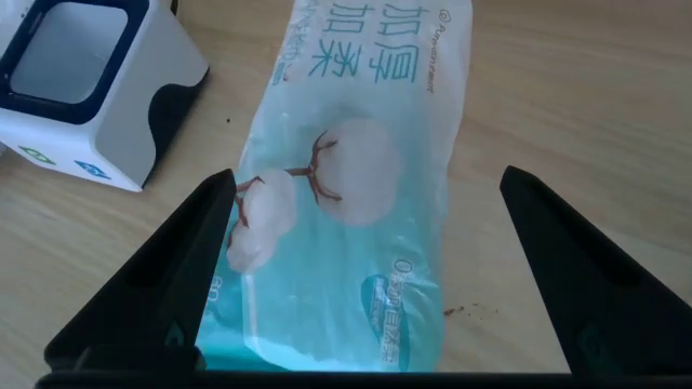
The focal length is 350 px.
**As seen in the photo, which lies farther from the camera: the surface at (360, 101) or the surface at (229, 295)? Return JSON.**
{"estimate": "surface at (360, 101)"}

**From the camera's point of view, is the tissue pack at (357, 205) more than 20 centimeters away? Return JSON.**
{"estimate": false}

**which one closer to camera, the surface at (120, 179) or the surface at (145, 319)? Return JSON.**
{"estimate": "surface at (145, 319)"}

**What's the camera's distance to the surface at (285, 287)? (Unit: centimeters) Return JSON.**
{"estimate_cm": 14.5}

